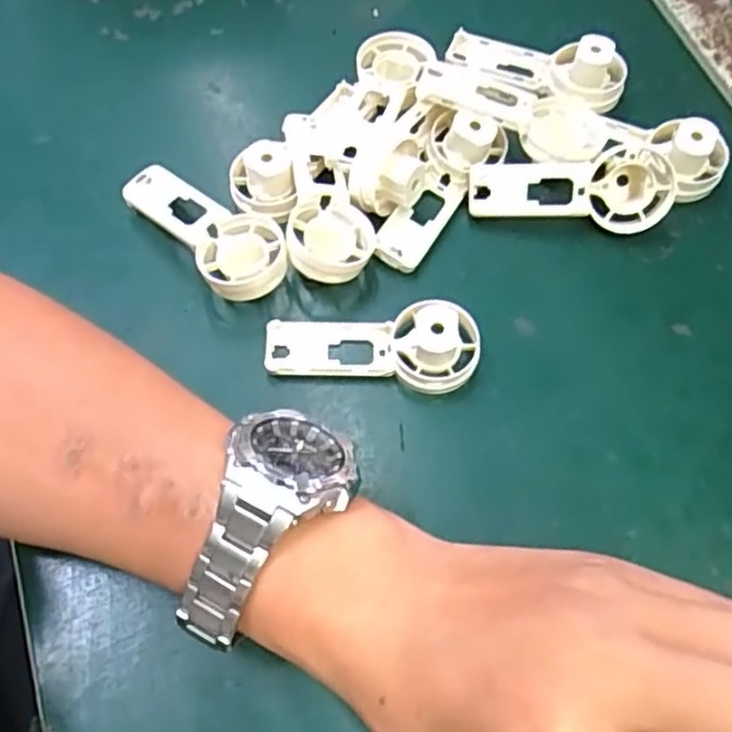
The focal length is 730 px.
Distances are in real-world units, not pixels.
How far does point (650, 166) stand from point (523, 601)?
8.90 inches

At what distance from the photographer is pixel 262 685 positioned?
27.1cm

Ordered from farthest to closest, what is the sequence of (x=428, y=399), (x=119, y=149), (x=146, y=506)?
1. (x=119, y=149)
2. (x=428, y=399)
3. (x=146, y=506)

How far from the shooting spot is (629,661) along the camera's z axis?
18.4cm

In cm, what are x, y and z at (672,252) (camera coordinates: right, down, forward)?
(14.7, -5.4, 35.2)

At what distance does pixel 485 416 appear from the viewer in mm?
322

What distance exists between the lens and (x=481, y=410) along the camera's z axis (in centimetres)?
32.3

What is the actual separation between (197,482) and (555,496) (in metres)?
0.151

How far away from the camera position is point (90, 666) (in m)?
0.274

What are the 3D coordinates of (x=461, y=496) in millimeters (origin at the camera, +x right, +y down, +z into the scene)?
(41, 56, 308)

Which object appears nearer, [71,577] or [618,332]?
[71,577]

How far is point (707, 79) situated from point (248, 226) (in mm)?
266

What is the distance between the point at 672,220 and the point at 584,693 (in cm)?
25.0

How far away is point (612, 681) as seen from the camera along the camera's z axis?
182 mm

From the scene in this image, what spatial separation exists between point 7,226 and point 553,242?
26.6cm

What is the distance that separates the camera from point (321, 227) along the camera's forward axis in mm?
334

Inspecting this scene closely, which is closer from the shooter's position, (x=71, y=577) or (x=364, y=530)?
(x=364, y=530)

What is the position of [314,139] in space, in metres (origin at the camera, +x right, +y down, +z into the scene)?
(-0.025, -0.110, 0.354)

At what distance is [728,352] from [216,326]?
23.5cm

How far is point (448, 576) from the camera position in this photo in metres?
0.232

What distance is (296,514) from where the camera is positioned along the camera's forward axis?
23.4 centimetres

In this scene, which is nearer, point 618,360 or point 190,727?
point 190,727

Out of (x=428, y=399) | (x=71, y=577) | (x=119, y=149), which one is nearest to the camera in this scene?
(x=71, y=577)
